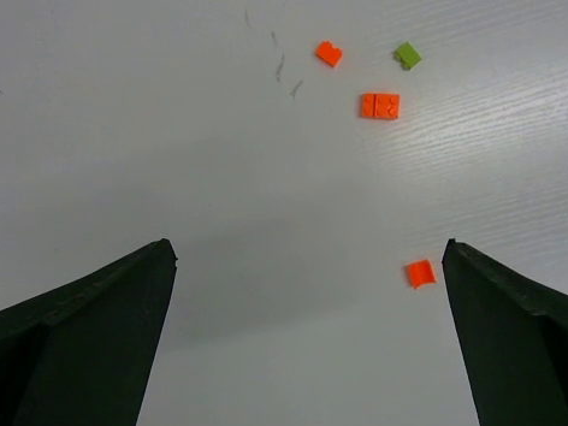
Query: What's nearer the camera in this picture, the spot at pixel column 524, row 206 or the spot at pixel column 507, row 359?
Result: Pretty sure it's the spot at pixel column 507, row 359.
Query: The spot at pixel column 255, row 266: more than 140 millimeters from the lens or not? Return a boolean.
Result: true
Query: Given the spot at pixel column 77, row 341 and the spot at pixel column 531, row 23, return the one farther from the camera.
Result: The spot at pixel column 531, row 23 is farther.
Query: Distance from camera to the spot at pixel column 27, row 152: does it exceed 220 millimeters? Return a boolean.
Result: true
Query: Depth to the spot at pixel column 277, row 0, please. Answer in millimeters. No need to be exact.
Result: Looks like 315 millimeters.
